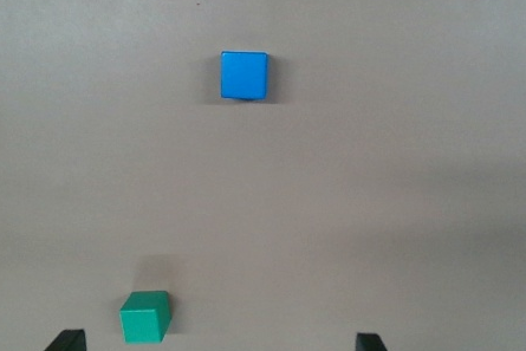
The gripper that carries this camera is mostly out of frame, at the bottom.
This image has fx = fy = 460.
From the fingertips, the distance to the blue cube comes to 37.5 cm.
